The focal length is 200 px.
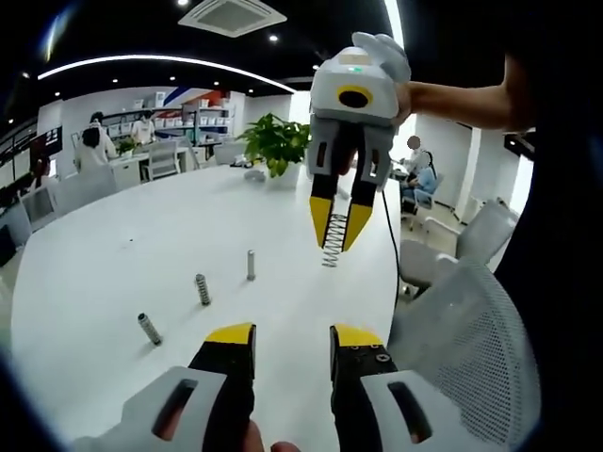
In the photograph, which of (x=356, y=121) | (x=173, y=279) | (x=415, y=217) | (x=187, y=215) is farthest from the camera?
(x=415, y=217)

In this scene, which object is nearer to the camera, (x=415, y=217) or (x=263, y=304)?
(x=263, y=304)

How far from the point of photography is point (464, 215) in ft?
10.855

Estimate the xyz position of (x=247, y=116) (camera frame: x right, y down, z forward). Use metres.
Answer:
(-1.790, -4.315, 6.183)

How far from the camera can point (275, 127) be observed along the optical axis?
28.49 inches

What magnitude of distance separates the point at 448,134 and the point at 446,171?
1.065 metres

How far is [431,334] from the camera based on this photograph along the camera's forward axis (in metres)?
0.214

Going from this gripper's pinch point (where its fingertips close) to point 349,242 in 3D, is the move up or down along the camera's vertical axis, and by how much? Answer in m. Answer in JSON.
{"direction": "up", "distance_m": 0.051}

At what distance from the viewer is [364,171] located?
0.554 feet

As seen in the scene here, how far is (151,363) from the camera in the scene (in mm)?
165

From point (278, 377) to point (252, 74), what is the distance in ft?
18.692

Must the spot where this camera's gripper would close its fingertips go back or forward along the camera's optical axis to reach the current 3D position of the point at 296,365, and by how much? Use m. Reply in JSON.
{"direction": "forward", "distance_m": 0.096}

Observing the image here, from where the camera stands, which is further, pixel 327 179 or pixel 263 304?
pixel 263 304

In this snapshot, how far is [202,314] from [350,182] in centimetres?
118.1

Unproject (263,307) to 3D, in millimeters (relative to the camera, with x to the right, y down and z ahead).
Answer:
(-52, 114, 293)

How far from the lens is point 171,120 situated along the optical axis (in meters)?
3.914

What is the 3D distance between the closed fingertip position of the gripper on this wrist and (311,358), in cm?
15.0

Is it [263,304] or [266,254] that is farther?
[266,254]

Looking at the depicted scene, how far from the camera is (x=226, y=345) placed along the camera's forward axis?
0.077 m

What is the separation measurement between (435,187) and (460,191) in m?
2.639

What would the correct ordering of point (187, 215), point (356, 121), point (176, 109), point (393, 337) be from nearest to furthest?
point (356, 121)
point (393, 337)
point (187, 215)
point (176, 109)

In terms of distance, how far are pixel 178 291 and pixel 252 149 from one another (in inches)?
28.02

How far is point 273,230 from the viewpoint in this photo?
52.5 cm

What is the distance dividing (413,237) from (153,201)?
2946 mm

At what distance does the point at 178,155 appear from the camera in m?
2.536

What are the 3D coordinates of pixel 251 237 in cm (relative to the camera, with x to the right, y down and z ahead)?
(-11.1, 0.8, 47.7)

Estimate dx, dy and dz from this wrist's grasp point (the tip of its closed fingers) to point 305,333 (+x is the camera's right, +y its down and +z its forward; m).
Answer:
(0.010, 0.083, 0.143)
